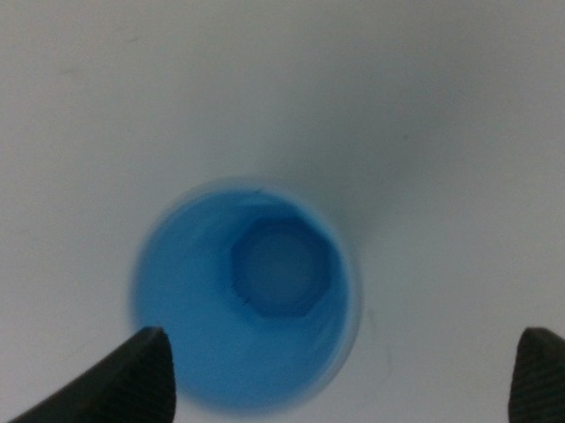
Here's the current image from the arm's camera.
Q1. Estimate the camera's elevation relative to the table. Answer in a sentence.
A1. It's 9.4 in up.

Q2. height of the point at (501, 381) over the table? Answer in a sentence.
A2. It's 0.0 in up.

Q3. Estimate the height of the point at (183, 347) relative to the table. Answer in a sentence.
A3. Its height is 1.9 in.

